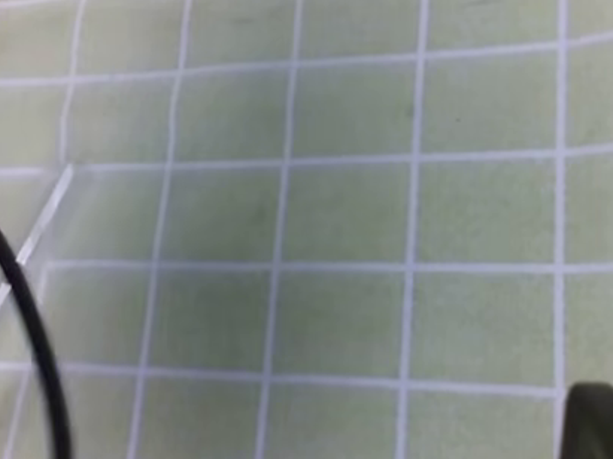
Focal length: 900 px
How much is the distance from the surface at <39, 347> to the surface at <87, 43>?
(1) 26.4 centimetres
(2) 55.5 centimetres
(3) 12.6 centimetres
(4) 116.6 centimetres
Answer: (3)
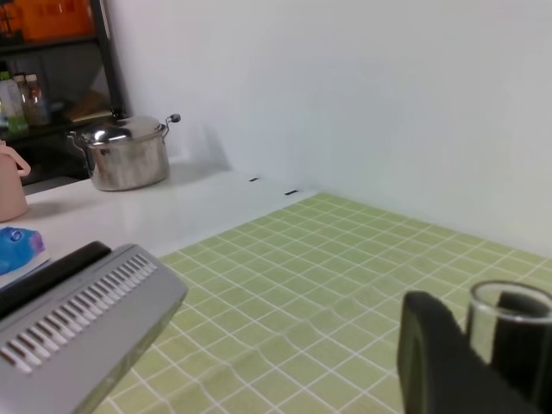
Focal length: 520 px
How much is the distance from the surface at <195, 26> to the surface at <428, 289>?
(1) 90.8 centimetres
(2) 49.9 centimetres
(3) 27.5 centimetres
Answer: (1)
